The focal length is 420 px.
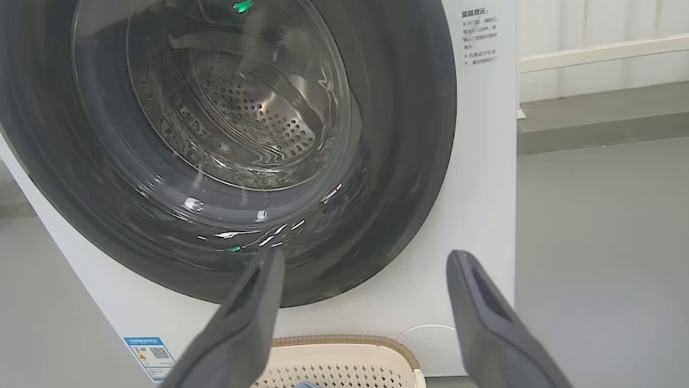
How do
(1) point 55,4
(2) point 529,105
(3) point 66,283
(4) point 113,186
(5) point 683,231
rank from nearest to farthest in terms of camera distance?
(1) point 55,4 → (4) point 113,186 → (5) point 683,231 → (3) point 66,283 → (2) point 529,105

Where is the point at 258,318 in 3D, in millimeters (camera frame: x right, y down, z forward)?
(-18, 26, 85)

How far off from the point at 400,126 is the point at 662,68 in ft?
4.563

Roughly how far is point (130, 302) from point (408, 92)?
0.504 meters

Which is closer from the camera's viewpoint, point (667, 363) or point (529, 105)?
point (667, 363)

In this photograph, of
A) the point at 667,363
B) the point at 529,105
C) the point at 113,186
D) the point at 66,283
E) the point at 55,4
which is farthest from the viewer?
the point at 529,105

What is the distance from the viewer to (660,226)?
0.826m

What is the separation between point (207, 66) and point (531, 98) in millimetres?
1232

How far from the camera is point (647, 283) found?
2.290 feet

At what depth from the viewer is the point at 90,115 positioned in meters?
0.470

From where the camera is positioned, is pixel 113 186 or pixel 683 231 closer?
pixel 113 186

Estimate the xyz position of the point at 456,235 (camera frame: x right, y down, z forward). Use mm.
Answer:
(127, 48, 472)

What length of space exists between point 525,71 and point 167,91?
43.29 inches

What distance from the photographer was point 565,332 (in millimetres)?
646

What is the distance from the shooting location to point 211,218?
0.523 m

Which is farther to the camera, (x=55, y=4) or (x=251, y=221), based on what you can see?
(x=251, y=221)

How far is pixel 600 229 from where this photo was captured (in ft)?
2.818

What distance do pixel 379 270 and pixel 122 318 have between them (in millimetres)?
429

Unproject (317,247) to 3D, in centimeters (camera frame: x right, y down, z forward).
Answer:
(-3.1, 6.0, 46.1)

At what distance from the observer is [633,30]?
1192 millimetres

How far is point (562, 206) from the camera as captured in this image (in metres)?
0.961

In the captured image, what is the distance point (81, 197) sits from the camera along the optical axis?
489 millimetres

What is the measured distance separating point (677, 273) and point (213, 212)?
0.787 metres
